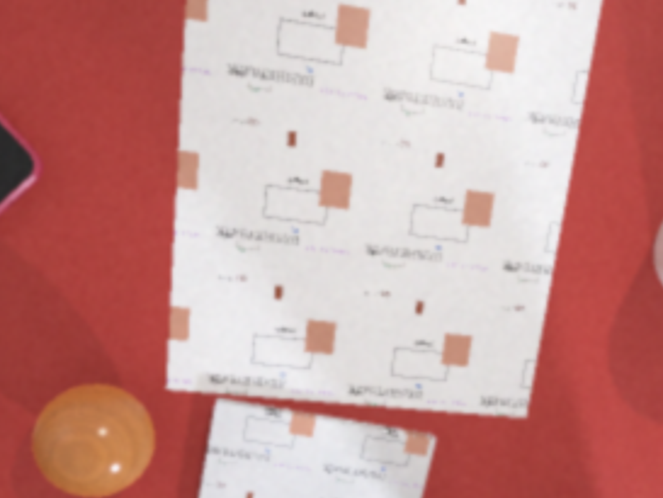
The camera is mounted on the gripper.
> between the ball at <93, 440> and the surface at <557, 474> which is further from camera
The surface at <557, 474> is further.
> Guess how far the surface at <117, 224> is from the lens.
33.1 cm from the camera.
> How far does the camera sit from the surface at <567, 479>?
Estimated at 35.3 cm.
